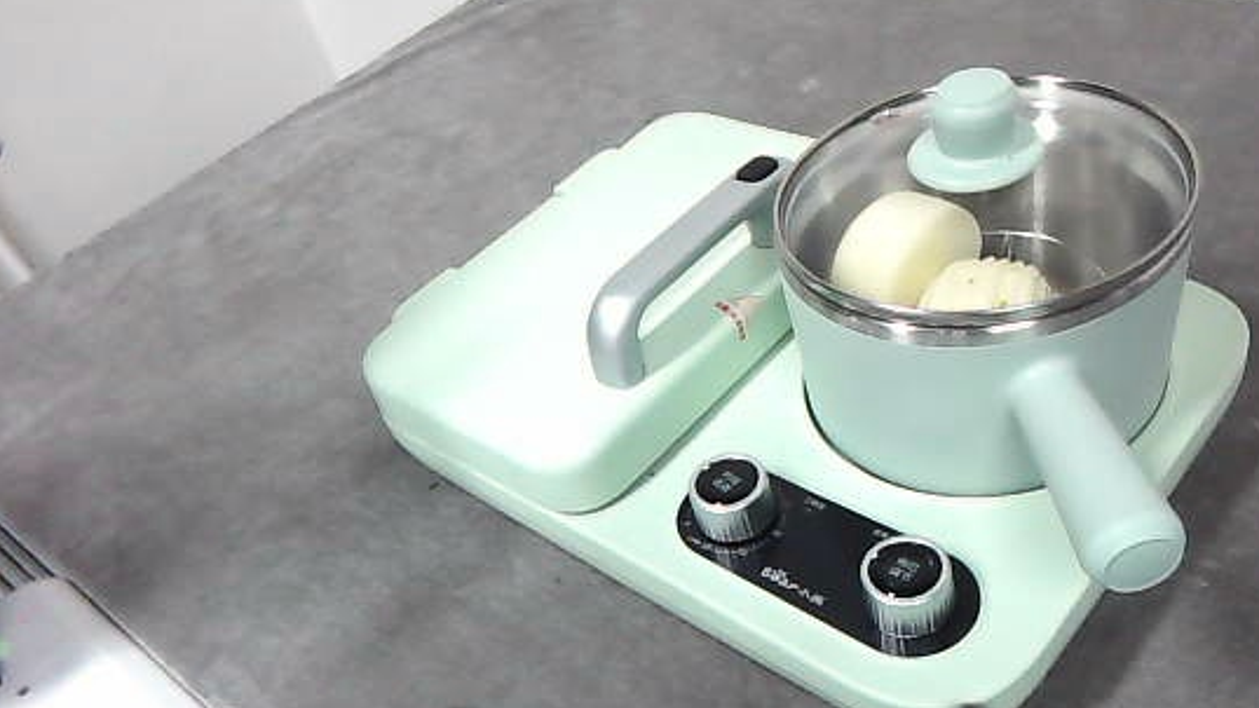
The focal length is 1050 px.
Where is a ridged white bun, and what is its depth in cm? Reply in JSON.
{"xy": [988, 289], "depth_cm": 40.7}
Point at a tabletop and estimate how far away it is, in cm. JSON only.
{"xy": [223, 399], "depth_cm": 66.2}
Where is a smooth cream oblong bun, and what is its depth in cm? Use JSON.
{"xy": [899, 244], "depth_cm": 42.4}
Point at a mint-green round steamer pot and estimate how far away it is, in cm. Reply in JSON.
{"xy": [974, 387], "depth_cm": 37.5}
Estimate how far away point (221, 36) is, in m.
1.481
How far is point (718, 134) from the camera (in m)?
0.585
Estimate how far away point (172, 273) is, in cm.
78.0
